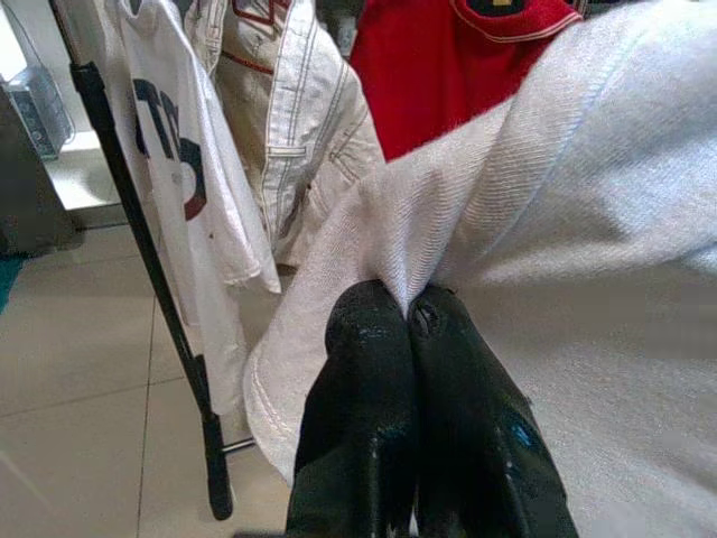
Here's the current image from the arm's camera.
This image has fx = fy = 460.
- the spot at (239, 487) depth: 0.841 meters.
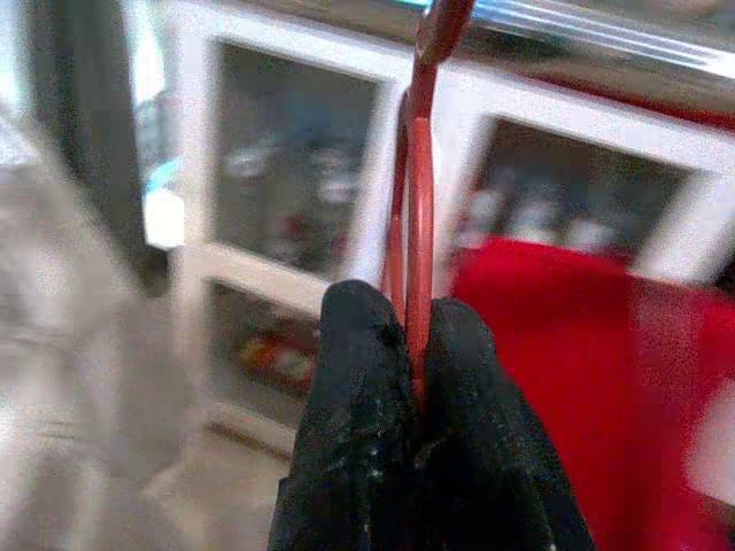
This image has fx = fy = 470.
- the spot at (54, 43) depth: 0.846 meters.
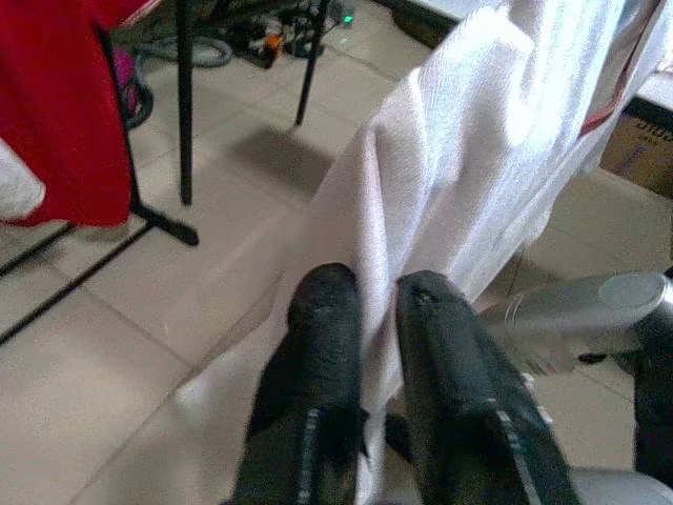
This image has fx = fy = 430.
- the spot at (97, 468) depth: 0.740 meters.
